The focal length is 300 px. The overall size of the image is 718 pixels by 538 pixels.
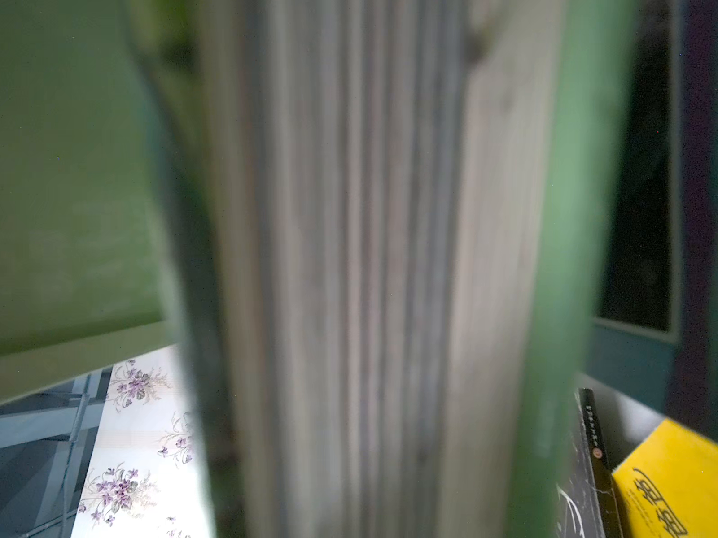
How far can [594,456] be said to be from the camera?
21.5 cm

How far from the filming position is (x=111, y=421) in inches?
32.44

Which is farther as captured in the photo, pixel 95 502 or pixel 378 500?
pixel 95 502

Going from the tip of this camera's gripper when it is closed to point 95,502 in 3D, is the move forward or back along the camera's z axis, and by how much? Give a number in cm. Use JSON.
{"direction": "forward", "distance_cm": 67.9}

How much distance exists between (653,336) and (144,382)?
1.047m

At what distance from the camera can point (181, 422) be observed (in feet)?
2.672

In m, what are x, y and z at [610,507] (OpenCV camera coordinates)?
(0.178, 0.157, 0.204)

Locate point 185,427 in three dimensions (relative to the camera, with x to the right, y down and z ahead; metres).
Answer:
(-0.448, 0.383, 0.811)

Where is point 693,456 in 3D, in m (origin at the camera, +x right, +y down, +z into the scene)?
(0.177, 0.092, 0.149)

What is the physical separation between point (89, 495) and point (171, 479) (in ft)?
0.639

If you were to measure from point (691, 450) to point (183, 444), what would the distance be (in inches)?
37.66

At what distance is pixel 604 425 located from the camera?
237 millimetres

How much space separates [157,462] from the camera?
792 mm

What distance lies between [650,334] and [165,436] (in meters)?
1.009

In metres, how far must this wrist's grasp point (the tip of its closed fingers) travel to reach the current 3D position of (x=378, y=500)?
0.038

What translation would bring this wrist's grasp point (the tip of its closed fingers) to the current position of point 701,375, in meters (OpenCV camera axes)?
(0.053, -0.033, -0.046)

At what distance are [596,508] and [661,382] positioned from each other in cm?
23.5

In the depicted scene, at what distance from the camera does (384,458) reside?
5.7cm

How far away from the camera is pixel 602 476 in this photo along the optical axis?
21.1 centimetres

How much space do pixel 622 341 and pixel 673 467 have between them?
180 millimetres

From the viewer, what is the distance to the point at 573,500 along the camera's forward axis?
0.236 meters

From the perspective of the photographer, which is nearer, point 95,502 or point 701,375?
point 701,375

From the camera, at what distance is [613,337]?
66mm
